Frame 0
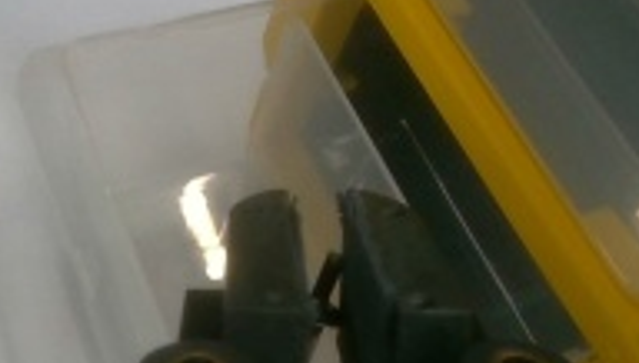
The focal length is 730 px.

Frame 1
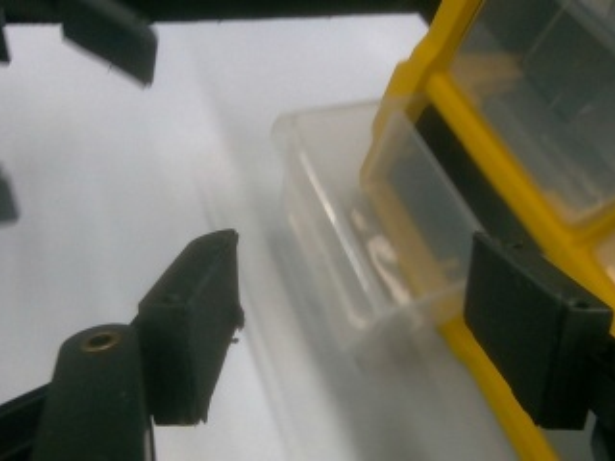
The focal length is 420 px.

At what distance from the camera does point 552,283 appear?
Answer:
74 mm
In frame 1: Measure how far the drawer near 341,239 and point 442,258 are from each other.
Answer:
84 mm
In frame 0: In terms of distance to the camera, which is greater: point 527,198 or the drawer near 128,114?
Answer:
the drawer near 128,114
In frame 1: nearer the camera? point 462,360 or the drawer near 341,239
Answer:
the drawer near 341,239
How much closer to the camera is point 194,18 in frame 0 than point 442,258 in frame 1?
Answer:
44 mm
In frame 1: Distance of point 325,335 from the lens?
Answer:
268 mm
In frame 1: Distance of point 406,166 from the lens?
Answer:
254 mm
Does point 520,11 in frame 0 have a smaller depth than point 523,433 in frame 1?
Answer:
yes
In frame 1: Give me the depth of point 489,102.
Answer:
225 mm
